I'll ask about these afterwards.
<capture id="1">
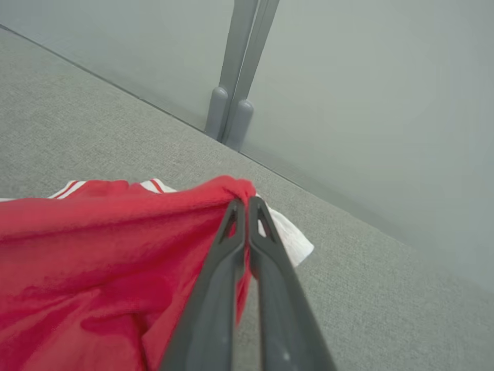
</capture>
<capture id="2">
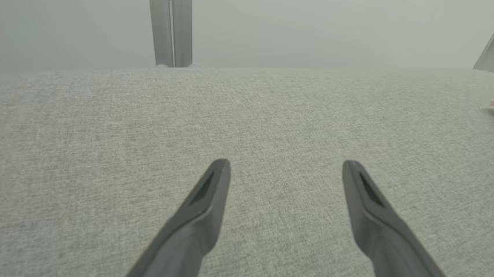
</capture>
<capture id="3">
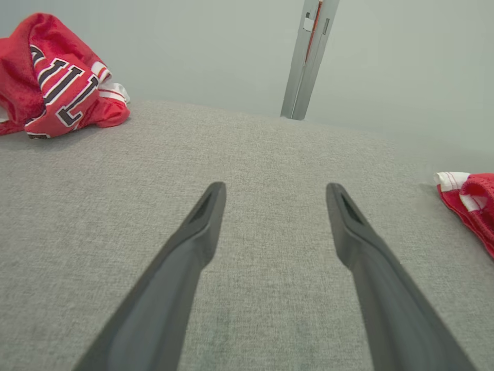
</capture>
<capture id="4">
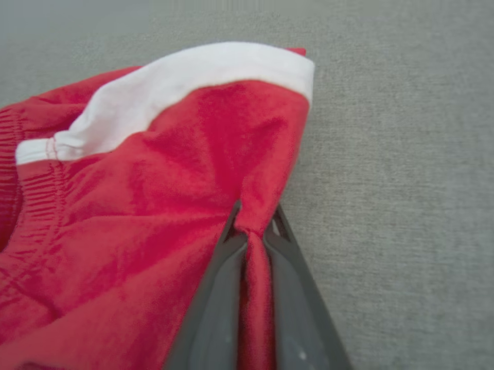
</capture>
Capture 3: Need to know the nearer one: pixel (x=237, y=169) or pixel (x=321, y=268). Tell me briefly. Pixel (x=321, y=268) is nearer.
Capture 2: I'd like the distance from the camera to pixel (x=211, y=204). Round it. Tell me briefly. It's roughly 3 inches from the lens.
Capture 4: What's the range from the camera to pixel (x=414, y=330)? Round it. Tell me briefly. 4 inches.
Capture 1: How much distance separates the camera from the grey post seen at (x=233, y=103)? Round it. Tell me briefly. Its depth is about 23 inches.
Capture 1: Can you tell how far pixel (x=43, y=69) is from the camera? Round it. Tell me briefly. 12 inches or so.
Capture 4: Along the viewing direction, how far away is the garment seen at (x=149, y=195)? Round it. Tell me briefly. Roughly 4 inches.
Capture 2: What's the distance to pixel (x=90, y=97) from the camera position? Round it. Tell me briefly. I'd say 9 inches.
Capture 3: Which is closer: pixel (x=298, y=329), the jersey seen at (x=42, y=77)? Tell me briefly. Pixel (x=298, y=329), by the look of it.
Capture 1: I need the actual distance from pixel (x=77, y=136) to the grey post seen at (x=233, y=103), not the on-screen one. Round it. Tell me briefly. I get 15 inches.
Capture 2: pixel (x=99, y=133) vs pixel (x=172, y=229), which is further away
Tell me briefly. Pixel (x=99, y=133) is farther.
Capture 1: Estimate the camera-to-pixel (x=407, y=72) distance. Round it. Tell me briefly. Approximately 16 inches.
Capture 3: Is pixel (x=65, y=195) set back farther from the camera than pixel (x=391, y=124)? No
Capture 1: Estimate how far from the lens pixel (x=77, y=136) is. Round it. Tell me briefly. Estimated at 10 inches.
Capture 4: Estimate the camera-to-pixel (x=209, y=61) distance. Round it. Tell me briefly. Close to 4 inches.
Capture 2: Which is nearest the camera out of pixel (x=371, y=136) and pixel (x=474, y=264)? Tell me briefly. Pixel (x=474, y=264) is closer.
